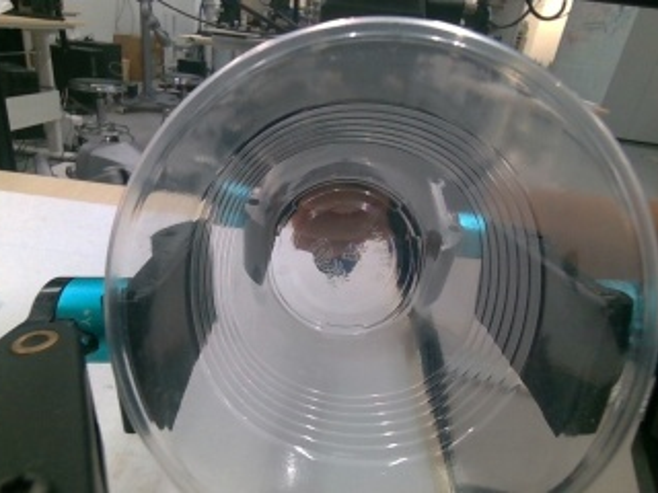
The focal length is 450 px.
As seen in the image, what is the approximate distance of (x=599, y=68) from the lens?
4544 mm

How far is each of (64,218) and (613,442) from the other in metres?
0.51

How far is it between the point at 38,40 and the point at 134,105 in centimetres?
132.3

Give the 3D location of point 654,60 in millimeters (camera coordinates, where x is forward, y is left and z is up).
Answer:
(4669, -3301, 1891)

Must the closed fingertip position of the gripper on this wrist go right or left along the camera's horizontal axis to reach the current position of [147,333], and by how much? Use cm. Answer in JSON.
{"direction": "left", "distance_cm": 3.9}

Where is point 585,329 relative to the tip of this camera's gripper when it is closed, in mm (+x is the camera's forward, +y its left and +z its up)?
(-33, -41, -7)

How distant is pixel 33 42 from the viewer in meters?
2.27

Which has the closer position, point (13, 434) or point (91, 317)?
point (13, 434)

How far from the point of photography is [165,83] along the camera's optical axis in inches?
155.09

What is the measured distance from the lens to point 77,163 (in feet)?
6.42

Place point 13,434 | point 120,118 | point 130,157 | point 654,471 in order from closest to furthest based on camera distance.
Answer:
point 13,434
point 654,471
point 130,157
point 120,118

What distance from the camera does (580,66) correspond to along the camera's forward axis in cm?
458.7

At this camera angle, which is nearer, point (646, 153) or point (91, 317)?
point (91, 317)

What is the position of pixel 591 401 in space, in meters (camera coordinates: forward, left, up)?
(0.078, -0.045, -0.027)

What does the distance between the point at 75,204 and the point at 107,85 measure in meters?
2.81

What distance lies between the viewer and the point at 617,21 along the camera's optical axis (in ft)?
14.48

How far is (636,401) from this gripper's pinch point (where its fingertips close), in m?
0.06

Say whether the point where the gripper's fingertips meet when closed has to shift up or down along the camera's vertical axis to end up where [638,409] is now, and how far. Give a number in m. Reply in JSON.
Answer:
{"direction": "down", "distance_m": 0.018}

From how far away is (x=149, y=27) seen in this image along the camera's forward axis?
350.4cm

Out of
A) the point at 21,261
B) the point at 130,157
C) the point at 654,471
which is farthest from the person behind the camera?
the point at 130,157

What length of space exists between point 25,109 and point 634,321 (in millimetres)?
2726

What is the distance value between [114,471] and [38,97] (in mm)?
2621

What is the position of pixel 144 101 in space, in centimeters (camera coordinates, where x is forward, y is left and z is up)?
(372.5, 157.3, 123.9)

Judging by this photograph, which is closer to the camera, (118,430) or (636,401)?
(636,401)

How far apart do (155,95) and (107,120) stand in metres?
0.87

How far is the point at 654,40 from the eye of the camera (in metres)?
4.59

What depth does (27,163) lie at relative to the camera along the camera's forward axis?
2.25 m
